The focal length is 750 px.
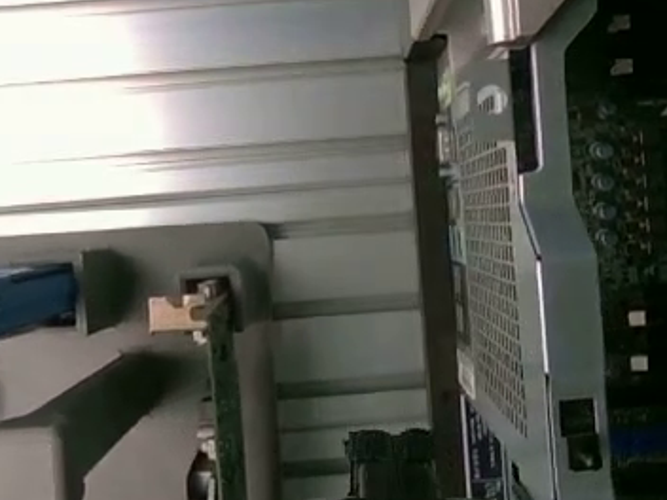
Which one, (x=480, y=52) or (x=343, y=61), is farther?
(x=343, y=61)

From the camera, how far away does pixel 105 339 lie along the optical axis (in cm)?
36.7

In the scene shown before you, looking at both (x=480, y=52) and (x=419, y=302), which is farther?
(x=419, y=302)

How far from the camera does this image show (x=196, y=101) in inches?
14.53

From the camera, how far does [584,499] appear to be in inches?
8.21

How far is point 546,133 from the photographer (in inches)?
8.62

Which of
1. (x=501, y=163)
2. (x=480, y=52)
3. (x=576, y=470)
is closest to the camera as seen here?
(x=576, y=470)

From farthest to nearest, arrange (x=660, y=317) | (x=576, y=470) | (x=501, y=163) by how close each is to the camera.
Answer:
1. (x=660, y=317)
2. (x=501, y=163)
3. (x=576, y=470)

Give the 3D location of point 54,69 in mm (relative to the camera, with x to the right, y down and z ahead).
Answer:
(-140, -91, 369)

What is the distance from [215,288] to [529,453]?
5.83 inches

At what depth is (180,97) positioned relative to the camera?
36.9cm

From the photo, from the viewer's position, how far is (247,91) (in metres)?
0.37

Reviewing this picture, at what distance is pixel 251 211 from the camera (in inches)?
14.63

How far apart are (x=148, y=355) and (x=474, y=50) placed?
21.0 centimetres

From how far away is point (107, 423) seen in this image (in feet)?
0.97

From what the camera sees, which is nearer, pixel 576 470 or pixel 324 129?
pixel 576 470

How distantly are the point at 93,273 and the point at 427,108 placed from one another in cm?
17.2

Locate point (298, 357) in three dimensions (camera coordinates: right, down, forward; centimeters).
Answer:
(-1.7, 5.3, 37.5)

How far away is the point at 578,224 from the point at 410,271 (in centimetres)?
16.3

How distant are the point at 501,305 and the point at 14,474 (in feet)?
0.54

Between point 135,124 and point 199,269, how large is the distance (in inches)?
3.57

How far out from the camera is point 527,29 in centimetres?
20.6

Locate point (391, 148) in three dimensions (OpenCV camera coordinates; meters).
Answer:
(0.029, -0.051, 0.369)
